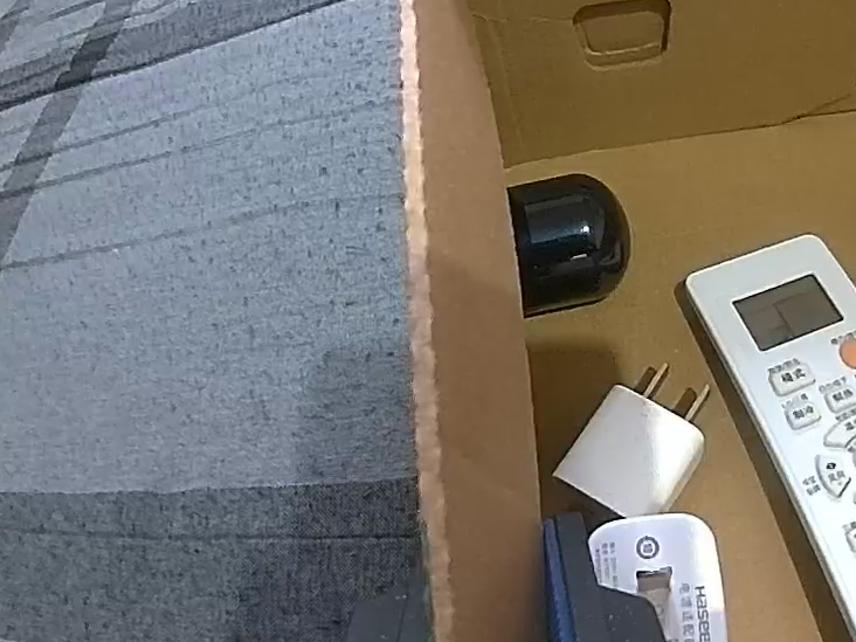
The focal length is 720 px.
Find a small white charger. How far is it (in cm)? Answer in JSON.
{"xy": [637, 450], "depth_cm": 17.1}
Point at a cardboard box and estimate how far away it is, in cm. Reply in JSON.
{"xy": [774, 33], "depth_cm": 20.9}
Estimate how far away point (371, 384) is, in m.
0.218
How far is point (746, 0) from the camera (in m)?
0.198
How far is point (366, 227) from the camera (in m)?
0.249
